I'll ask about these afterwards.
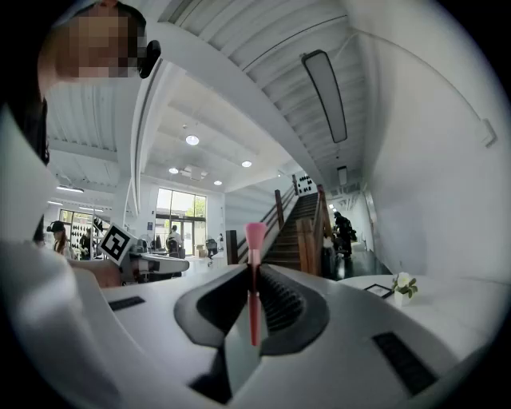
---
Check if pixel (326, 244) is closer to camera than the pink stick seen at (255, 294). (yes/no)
No.
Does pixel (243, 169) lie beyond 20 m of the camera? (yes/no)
No.
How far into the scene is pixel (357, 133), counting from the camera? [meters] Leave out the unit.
1.56
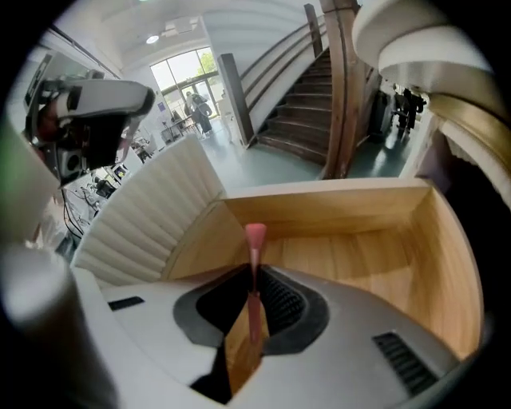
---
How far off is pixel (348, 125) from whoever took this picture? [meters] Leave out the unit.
0.52
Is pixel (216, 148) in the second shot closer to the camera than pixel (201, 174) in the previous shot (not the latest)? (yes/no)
Yes.
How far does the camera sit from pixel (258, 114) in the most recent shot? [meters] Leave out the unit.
1.56
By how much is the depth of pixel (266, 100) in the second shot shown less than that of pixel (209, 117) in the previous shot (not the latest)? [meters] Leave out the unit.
2.38
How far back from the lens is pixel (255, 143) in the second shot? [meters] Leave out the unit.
1.80
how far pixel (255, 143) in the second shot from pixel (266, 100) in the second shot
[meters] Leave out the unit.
0.71
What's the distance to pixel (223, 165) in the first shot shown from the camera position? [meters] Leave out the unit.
6.56
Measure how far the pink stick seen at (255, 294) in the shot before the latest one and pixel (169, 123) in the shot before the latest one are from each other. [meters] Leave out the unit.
6.08
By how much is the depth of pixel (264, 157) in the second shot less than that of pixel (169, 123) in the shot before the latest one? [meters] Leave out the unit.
2.19
